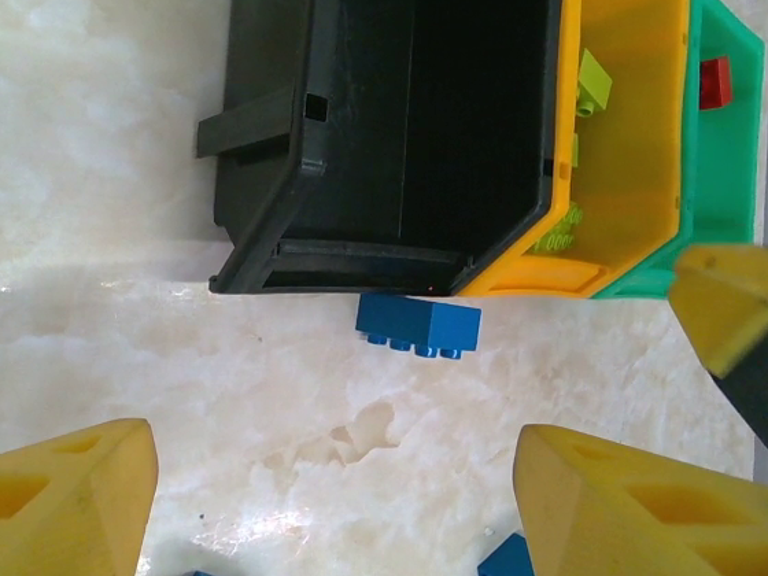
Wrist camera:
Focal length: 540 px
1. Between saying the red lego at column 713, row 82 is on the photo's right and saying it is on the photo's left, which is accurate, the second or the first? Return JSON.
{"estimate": "the first"}
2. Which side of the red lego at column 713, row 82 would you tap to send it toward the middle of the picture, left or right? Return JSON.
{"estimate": "right"}
